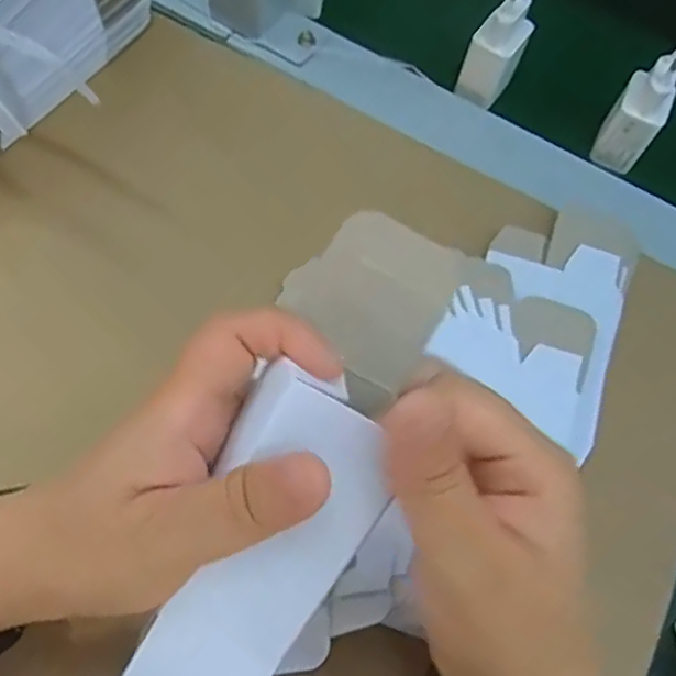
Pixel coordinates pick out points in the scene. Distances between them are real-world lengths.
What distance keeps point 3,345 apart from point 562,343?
1.003 feet

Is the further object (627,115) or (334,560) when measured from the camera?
(627,115)

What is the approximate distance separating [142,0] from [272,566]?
368 millimetres

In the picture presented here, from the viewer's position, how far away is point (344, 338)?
0.729ft

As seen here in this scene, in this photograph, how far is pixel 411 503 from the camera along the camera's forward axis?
0.595ft

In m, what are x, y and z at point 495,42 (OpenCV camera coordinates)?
(0.094, -0.177, 0.436)

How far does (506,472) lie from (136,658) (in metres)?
0.128

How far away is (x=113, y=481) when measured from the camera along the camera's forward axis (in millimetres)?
194

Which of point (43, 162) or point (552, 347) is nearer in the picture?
point (552, 347)

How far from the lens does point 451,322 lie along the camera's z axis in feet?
1.183

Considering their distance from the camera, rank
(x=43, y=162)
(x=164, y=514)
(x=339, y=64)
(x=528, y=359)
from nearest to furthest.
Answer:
(x=164, y=514), (x=528, y=359), (x=43, y=162), (x=339, y=64)

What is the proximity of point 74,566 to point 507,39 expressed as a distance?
0.388 metres

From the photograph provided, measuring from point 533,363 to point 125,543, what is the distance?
0.234 meters

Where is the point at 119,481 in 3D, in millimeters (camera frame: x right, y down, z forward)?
(-61, 40, 193)

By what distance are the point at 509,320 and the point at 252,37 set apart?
25.0cm

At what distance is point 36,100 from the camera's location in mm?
394

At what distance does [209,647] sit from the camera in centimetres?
21.6

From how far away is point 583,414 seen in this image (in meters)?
0.349

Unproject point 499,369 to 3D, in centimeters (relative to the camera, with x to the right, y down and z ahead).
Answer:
(8.0, 1.6, 35.1)

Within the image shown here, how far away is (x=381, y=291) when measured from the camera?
22.2cm

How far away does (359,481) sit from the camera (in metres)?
0.200

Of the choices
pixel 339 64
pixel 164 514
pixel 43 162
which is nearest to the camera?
pixel 164 514

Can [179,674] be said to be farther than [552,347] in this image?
No
